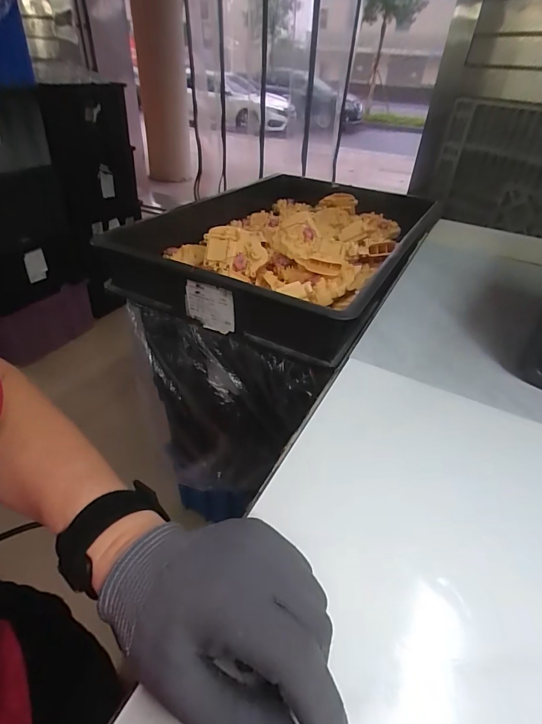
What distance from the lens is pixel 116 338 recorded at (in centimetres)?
155.5

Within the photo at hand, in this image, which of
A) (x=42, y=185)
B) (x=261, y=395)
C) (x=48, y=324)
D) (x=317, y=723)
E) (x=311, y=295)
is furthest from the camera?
(x=48, y=324)

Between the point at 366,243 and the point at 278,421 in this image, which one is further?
the point at 366,243

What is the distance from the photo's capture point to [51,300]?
1474 millimetres

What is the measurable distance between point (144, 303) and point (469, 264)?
19.31 inches

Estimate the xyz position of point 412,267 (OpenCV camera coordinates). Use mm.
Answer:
(210, -140, 577)

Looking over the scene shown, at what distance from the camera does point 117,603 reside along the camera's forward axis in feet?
0.641

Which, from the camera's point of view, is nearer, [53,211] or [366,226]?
[366,226]

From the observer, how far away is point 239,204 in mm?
815

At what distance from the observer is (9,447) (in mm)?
263

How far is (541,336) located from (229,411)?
41.5 centimetres

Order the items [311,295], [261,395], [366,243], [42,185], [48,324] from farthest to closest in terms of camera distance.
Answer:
[48,324]
[42,185]
[366,243]
[261,395]
[311,295]

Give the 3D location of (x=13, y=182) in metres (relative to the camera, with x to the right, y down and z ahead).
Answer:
(-0.810, -0.565, 1.219)

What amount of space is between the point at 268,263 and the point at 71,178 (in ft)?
4.123

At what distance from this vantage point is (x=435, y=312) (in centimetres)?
47.2

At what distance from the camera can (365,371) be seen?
0.397 meters

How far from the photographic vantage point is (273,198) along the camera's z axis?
0.918 m

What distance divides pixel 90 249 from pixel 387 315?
1.290m

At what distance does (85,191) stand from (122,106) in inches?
13.50

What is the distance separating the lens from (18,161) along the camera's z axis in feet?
3.940

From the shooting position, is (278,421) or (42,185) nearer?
(278,421)

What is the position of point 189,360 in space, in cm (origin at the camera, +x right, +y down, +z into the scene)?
(-12.3, -0.2, 58.0)

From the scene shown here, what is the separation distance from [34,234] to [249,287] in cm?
119.7
